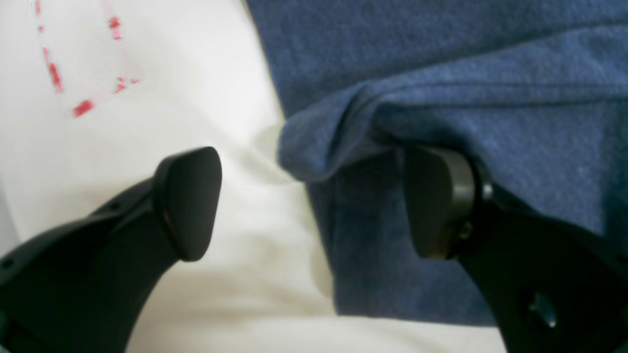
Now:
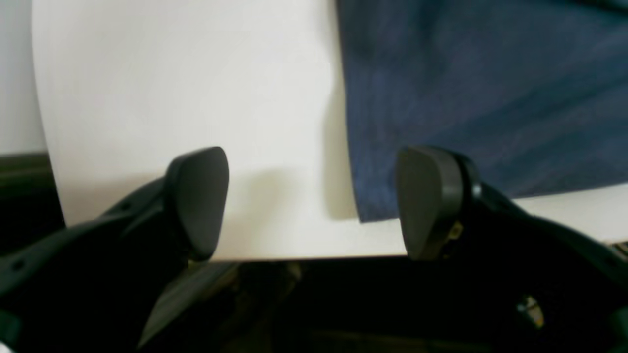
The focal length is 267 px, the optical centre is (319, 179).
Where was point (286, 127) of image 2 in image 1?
out of view
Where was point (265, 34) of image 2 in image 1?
[274, 308]
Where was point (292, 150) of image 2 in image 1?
out of view
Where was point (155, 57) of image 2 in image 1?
[160, 313]
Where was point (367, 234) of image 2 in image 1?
out of view
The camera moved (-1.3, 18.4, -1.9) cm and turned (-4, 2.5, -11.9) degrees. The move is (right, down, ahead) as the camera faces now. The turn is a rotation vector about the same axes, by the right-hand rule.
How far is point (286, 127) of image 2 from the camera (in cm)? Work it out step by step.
Match in image 1: out of view, so can't triangulate
Estimated depth ≈ 21.4 cm
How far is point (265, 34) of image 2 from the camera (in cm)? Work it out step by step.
Match in image 1: (274, 308)
Lens distortion: small
Corrected for the turn = (274, 308) rotated by (4, -2.5, 11.9) degrees = (240, 274)
Disparity in y = 274 - 34 = 240 px
Pixels from centre = 274 - 179 = 95 px
Depth = (focal length × move down - pixels from centre × move ahead) / disparity = (267 × 18.4 - 95 × (-1.9)) / 240 = (4912.8 - (-180.5)) / 240 = 5093.3 / 240 = 21.2 cm
